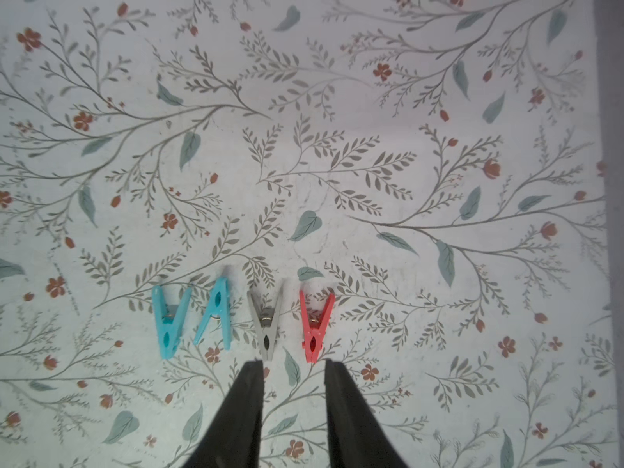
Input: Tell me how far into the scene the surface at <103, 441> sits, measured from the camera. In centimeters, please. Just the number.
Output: 21.8
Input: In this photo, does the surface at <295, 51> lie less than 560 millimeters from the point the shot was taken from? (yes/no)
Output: yes
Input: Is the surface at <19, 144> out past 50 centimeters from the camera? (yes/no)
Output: no
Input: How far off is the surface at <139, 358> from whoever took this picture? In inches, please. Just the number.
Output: 8.7
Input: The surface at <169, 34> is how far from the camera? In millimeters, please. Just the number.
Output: 216
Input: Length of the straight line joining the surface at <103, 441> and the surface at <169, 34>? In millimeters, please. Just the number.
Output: 336
